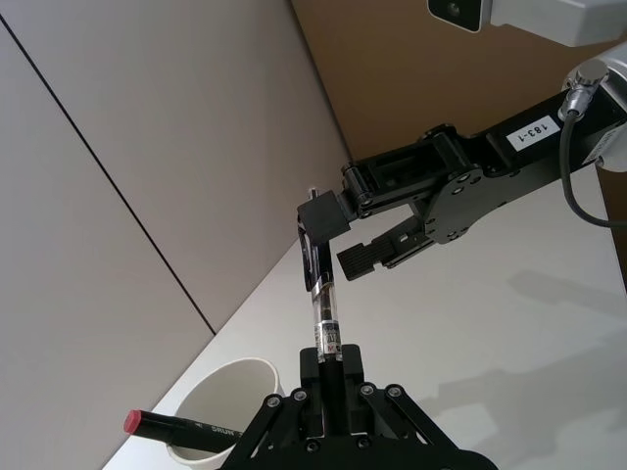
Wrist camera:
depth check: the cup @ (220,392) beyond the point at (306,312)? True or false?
false
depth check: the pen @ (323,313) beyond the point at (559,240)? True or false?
false
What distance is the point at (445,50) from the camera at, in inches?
27.4
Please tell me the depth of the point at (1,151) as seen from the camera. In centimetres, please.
39.4
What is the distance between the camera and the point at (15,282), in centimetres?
39.0
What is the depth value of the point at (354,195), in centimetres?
15.1
